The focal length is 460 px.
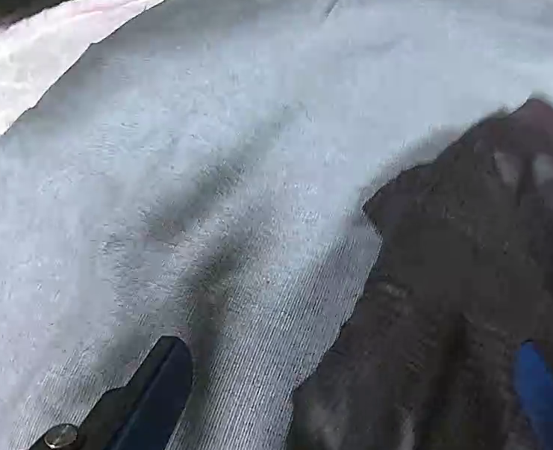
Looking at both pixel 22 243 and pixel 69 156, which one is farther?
pixel 69 156

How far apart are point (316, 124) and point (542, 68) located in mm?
266

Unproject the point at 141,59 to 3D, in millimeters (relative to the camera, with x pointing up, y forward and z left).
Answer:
(133, 348, 115)

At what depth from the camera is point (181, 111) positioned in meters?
0.299

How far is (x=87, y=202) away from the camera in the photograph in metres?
0.253

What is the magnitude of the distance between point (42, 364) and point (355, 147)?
0.728 feet

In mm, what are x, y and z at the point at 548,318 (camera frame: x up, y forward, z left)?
(-39, 160, -109)

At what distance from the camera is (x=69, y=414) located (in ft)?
0.592

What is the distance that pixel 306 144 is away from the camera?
285mm

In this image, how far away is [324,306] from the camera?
219 millimetres

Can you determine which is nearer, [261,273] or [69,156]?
[261,273]

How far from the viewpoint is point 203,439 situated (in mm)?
179

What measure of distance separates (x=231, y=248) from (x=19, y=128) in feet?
0.671

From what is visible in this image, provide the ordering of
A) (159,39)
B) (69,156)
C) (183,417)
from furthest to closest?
(159,39) → (69,156) → (183,417)

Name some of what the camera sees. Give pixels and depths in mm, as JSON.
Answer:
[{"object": "dark grey-black garment", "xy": [540, 325], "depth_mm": 156}, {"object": "light grey sheet", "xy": [175, 153], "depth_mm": 272}]

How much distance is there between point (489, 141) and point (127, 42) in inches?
12.20

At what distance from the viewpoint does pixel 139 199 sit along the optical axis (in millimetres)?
250

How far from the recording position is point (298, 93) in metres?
0.318
